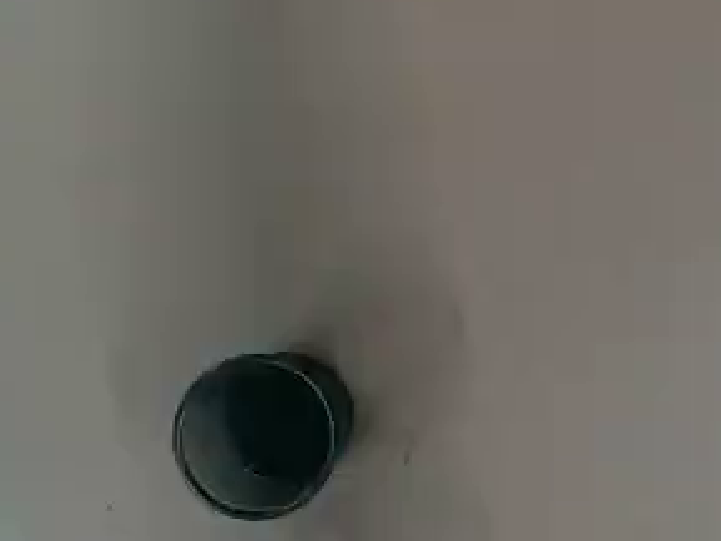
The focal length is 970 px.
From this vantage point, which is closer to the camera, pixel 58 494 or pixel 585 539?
pixel 585 539

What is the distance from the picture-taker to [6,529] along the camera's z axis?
25.91 inches

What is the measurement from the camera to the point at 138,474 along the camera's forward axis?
648mm

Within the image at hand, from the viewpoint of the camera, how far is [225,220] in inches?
25.50

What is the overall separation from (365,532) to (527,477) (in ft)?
0.359

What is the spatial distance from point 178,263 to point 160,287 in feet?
0.064

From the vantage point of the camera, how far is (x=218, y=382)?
22.42 inches

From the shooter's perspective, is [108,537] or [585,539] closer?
[585,539]

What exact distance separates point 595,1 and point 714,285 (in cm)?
20.3

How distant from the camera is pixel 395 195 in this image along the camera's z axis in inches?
24.91

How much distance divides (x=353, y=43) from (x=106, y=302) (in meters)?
0.232

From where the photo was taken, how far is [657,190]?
60.7cm

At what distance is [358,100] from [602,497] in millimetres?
302

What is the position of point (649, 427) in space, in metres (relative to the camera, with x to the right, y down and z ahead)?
(0.185, 0.101, 0.601)

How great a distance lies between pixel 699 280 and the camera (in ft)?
1.971

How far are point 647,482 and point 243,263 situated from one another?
29.6 centimetres

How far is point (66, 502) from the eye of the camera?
2.144 ft

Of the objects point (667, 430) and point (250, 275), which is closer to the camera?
point (667, 430)

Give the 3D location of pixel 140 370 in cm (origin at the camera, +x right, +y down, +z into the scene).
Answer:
(-13.8, 6.4, 65.1)

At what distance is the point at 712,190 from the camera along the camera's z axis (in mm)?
602

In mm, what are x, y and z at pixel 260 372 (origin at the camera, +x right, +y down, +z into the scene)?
(-58, 61, 596)
